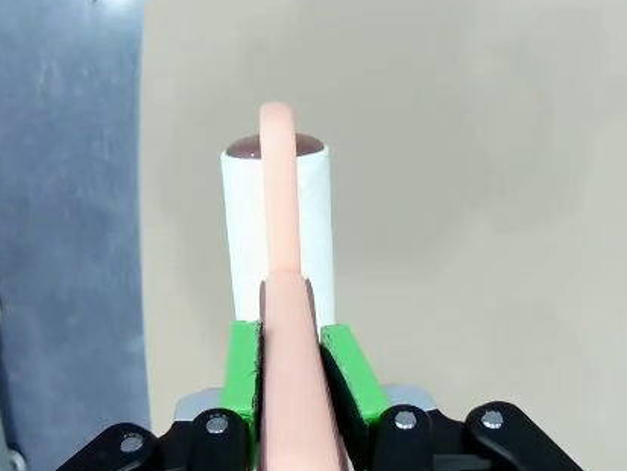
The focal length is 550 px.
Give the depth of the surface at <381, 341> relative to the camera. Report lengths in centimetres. Looks like 39.4 centimetres.
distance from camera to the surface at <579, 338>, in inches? 14.9 inches, roughly.
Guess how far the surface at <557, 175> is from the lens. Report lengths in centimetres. Depth: 37.0 centimetres.
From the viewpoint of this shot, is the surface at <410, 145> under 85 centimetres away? Yes.
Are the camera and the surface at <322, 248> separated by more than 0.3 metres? No.
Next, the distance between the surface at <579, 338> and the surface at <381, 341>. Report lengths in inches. Somewhere around 6.0 inches.
